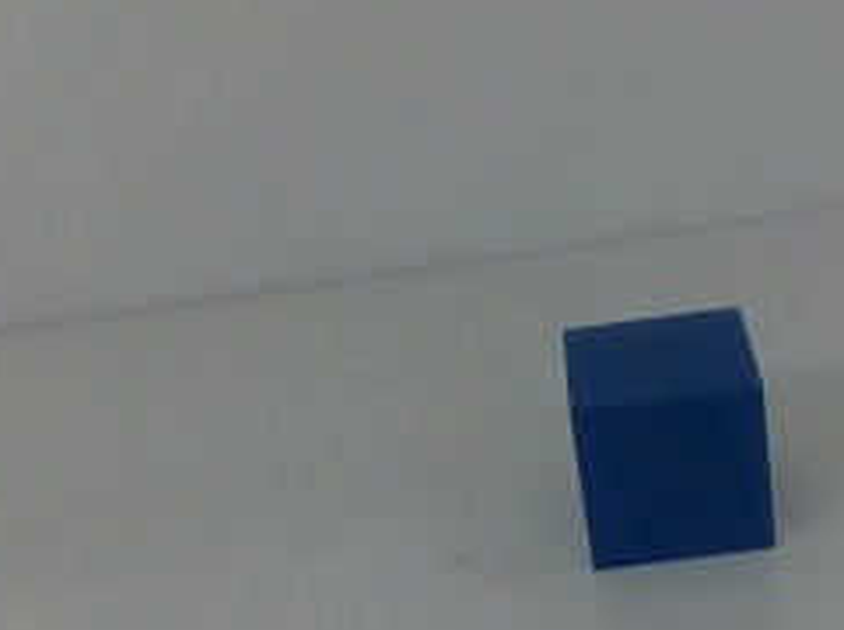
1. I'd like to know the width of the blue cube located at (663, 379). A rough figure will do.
5 cm
